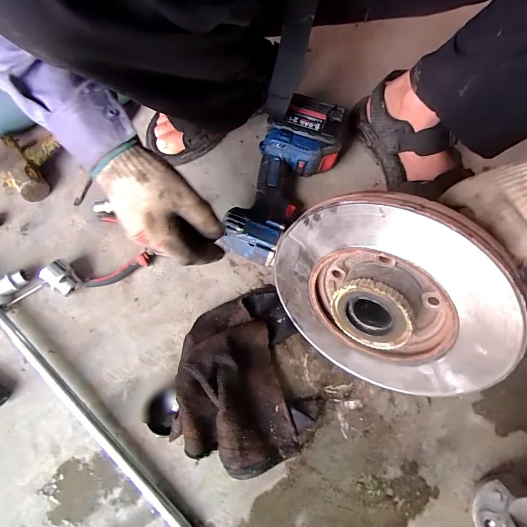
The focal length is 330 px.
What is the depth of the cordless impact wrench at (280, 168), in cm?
49.8
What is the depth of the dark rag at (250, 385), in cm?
42.1
